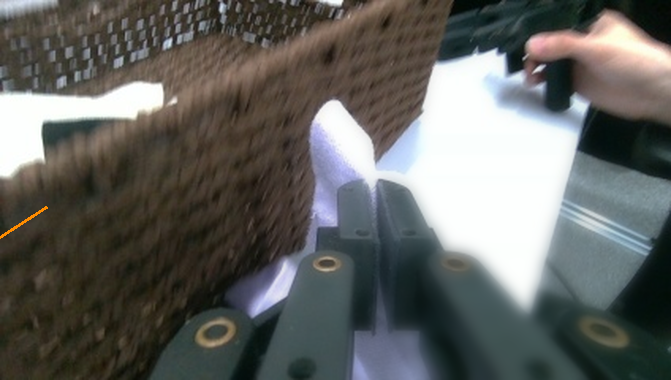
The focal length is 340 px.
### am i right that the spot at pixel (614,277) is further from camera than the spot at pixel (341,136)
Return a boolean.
true

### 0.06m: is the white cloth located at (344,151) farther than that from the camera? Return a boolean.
true

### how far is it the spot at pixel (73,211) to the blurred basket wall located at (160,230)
That's roughly 0.030m.

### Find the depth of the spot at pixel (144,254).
About 0.109m from the camera.

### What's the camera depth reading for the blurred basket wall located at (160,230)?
About 0.110m from the camera.

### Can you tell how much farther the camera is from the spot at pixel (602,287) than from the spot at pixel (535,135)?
The spot at pixel (602,287) sits 0.695m further back.

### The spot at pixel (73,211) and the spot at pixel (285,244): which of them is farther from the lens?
The spot at pixel (285,244) is farther.

